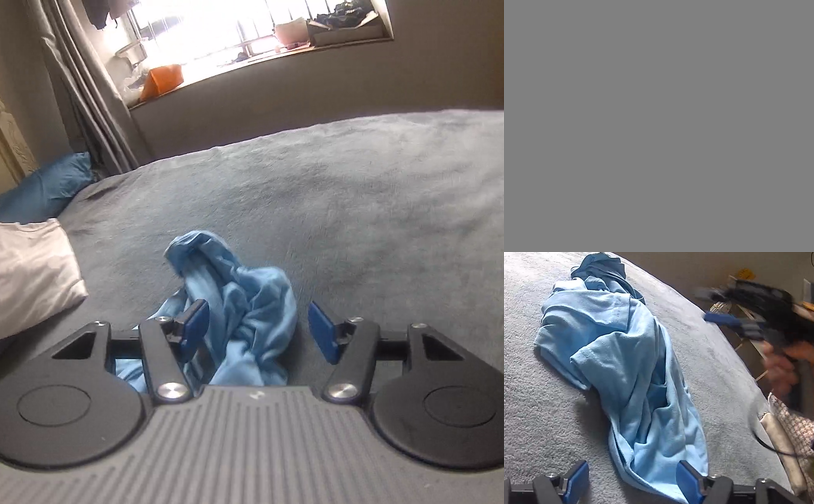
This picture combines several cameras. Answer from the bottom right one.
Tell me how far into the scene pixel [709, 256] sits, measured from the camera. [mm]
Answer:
1494 millimeters
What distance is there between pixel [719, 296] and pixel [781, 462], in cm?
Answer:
41.9 centimeters
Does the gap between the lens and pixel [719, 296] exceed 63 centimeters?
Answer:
No
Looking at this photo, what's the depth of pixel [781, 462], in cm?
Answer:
47.1 centimeters
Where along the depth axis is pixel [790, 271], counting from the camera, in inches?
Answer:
63.2 inches
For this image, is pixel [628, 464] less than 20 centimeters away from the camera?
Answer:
Yes
